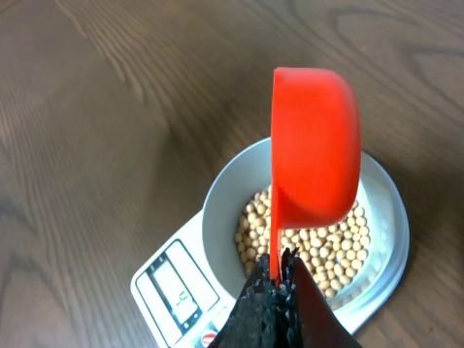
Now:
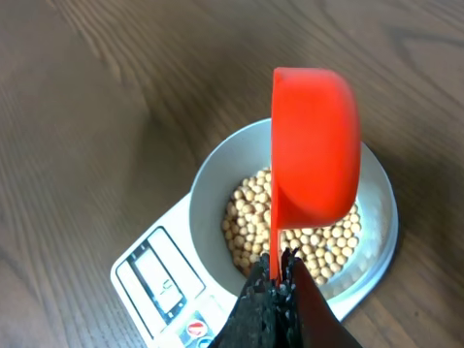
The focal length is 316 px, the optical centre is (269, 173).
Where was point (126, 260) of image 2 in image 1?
[145, 271]
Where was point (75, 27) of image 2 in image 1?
[102, 53]
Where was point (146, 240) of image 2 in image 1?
[164, 253]
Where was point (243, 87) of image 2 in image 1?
[257, 105]
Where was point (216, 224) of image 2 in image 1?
[229, 237]
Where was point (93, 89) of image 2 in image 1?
[118, 110]
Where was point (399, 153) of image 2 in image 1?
[411, 166]
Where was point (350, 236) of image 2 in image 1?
[360, 248]
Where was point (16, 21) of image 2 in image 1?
[51, 51]
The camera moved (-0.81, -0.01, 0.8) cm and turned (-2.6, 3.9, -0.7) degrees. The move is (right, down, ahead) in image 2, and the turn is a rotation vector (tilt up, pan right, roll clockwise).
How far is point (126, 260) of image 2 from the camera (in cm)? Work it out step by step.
Same point in image 1: (145, 271)
Lens distortion: small
With the camera's turn undone = (145, 271) rotated by (2.6, -3.9, 0.7) degrees = (120, 256)
Shift in x = 120 − 126 = -6 px, too small to triangulate
Depth ≈ 25.8 cm
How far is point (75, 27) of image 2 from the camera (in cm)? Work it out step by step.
Same point in image 1: (102, 53)
Lens distortion: small
With the camera's turn undone = (102, 53) rotated by (2.6, -3.9, 0.7) degrees = (71, 29)
Shift in x = 71 − 75 = -4 px, too small to triangulate
Depth ≈ 44.3 cm
